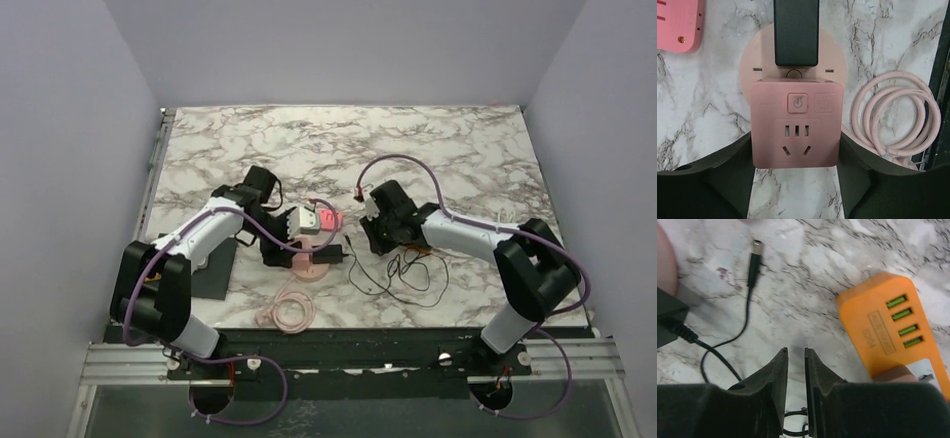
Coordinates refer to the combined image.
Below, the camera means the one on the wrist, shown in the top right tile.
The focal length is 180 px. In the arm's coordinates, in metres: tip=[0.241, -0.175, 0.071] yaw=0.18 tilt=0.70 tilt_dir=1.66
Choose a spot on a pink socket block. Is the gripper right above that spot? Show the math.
Pink socket block: pixel (798, 123)
Where the gripper would land: (797, 134)
Gap right in the image ≈ -0.001 m
Gap up in the image ≈ 0.018 m
Image right, in the arm's axes = (cos(yaw), sin(yaw)) = (cos(0.18), sin(0.18)) = (0.984, 0.179)
Image up, in the arm's axes = (-sin(yaw), cos(yaw)) = (-0.179, 0.984)
Move = gap right × image right + gap up × image up = -0.001 × (0.984, 0.179) + 0.018 × (-0.179, 0.984) = (-0.004, 0.018) m
Target = tip + move = (0.241, -0.175) + (-0.004, 0.018) = (0.237, -0.157) m
Length of the move = √((-0.004)² + 0.018²) = 0.018 m
Lined up (within 0.02 m)? 0.018 < 0.02, so yes
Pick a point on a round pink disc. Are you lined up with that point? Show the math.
Round pink disc: pixel (835, 59)
Where the gripper would land: (797, 134)
Gap right in the image ≈ 0.037 m
Gap up in the image ≈ 0.063 m
Image right, in the arm's axes = (cos(yaw), sin(yaw)) = (cos(0.18), sin(0.18)) = (0.984, 0.179)
Image up, in the arm's axes = (-sin(yaw), cos(yaw)) = (-0.179, 0.984)
Move = gap right × image right + gap up × image up = 0.037 × (0.984, 0.179) + 0.063 × (-0.179, 0.984) = (0.025, 0.069) m
Target = tip + move = (0.241, -0.175) + (0.025, 0.069) = (0.266, -0.106) m
Length of the move = √(0.025² + 0.069²) = 0.073 m
Lined up (within 0.02 m)? 0.073 ≥ 0.02, so no
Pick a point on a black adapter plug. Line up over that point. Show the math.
Black adapter plug: pixel (796, 31)
Where the gripper would land: (797, 134)
Gap right in the image ≈ 0.000 m
Gap up in the image ≈ 0.078 m
Image right, in the arm's axes = (cos(yaw), sin(yaw)) = (cos(0.18), sin(0.18)) = (0.984, 0.179)
Image up, in the arm's axes = (-sin(yaw), cos(yaw)) = (-0.179, 0.984)
Move = gap right × image right + gap up × image up = 0.000 × (0.984, 0.179) + 0.078 × (-0.179, 0.984) = (-0.014, 0.077) m
Target = tip + move = (0.241, -0.175) + (-0.014, 0.077) = (0.227, -0.098) m
Length of the move = √((-0.014)² + 0.077²) = 0.078 m
Lined up before moving (within 0.02 m)? 0.078 ≥ 0.02, so no
